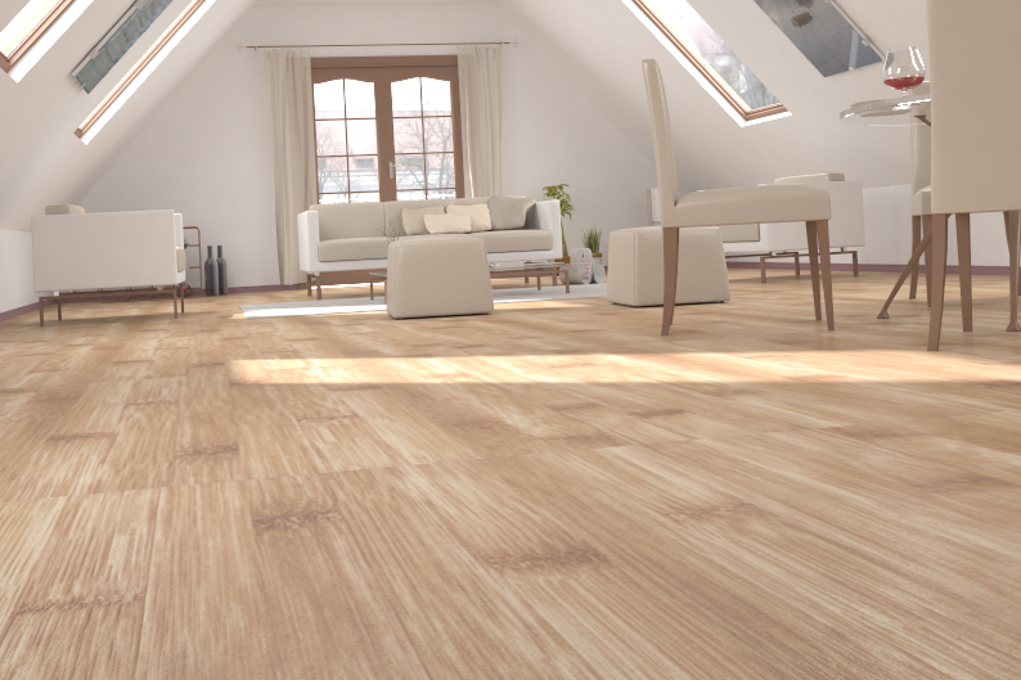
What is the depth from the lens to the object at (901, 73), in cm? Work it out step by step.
Opposite edges: (907, 46), (907, 94)
Actual span across the view ≈ 16.3 cm
Span in pixels = 94 - 46 = 48 px
Focal length ≈ 1140 px
Depth = focal length · actual span / span in pixels = 1140 · 16.3 / 48 = 387.1 cm
